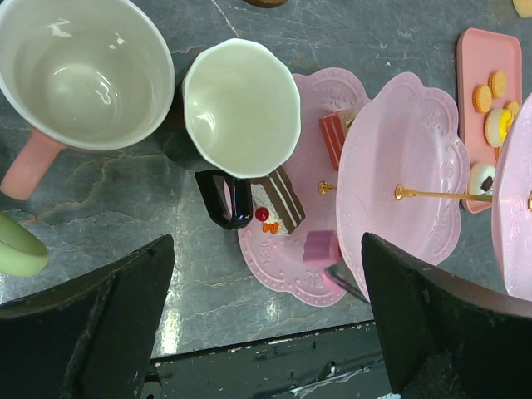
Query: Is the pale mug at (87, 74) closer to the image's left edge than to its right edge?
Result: yes
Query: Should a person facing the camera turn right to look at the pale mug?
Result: yes
